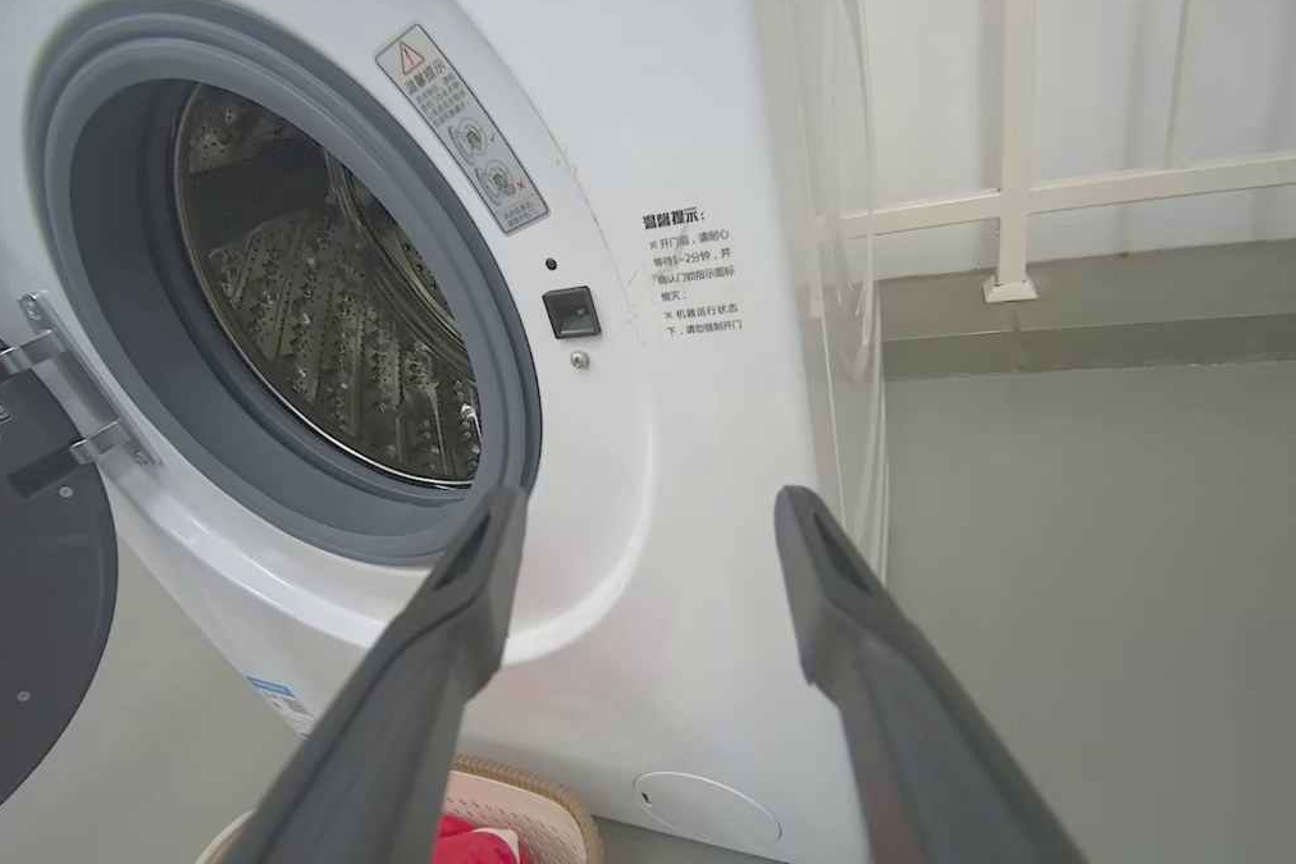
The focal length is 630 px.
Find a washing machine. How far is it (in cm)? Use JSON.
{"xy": [338, 228], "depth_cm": 65.4}
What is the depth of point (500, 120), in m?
0.230
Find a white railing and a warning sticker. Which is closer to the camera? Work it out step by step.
White railing: at (1254, 168), depth ≈ 73.8 cm
Warning sticker: at (429, 81), depth ≈ 23.1 cm
Depths: 23.1 < 73.8
Answer: warning sticker
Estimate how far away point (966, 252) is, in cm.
93.7
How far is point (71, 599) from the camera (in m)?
0.425
